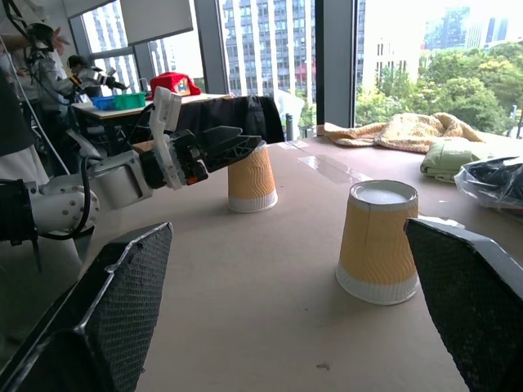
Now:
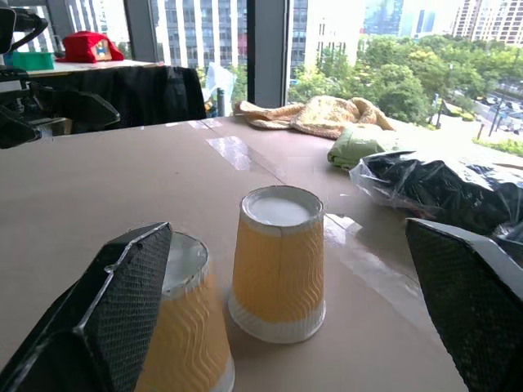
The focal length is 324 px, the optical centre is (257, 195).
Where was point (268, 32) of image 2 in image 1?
[335, 58]
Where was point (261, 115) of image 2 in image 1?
[346, 134]
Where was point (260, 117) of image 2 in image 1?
[344, 136]
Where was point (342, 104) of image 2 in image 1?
[425, 119]
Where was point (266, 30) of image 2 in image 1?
[334, 56]
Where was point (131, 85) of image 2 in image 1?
[215, 115]
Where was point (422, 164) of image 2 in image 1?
out of view
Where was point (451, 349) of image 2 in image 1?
on the gripper
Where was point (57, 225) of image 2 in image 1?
[203, 232]
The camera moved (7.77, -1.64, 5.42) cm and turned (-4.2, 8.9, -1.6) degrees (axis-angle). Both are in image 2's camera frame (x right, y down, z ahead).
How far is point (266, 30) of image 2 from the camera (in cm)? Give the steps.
Match in image 1: (334, 56)
Lens distortion: small
With the camera's turn undone = (334, 56) rotated by (4.2, -8.9, 1.6) degrees = (288, 32)
Disparity in x = 288 − 266 = 22 px
Pixels from centre = 288 − 257 = 31 px
Depth = (focal length × move right − pixels from centre × move ahead) ÷ disparity = (324 × 7.77 − 31 × 5.42) ÷ 22 = (2517.48 − 168.02) ÷ 22 = 2349.46 ÷ 22 = 106.8 cm
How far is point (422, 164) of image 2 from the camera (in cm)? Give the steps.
Match in image 1: out of view, so can't triangulate
Depth by eye ≈ 30.0 cm
